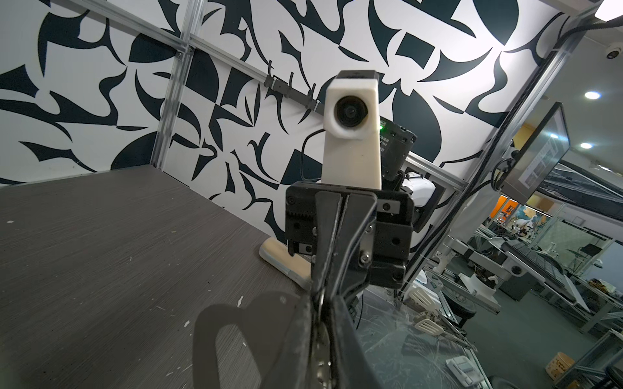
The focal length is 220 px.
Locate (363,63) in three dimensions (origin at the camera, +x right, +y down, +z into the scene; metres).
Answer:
(0.136, -0.355, 0.672)

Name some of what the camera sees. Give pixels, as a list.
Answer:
- grey keyring (270, 313)

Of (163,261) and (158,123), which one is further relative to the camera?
(158,123)

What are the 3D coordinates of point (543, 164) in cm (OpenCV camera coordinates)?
(62.3, -5.5, 60.6)

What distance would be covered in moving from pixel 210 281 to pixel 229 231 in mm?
194

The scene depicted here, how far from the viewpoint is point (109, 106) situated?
24.46 inches

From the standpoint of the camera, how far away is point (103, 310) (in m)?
0.368

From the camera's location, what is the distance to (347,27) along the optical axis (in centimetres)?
66.0

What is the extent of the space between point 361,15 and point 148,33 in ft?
2.010

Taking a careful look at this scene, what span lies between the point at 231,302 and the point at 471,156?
76.5 cm

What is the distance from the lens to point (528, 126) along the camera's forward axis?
613mm

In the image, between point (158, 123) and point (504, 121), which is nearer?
point (504, 121)

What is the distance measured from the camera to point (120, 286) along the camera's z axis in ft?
1.346

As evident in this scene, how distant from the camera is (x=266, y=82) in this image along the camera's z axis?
707 mm

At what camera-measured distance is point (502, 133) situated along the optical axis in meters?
0.622

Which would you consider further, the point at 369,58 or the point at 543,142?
the point at 369,58

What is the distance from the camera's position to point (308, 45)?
0.689m

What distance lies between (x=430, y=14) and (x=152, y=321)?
37.20 inches
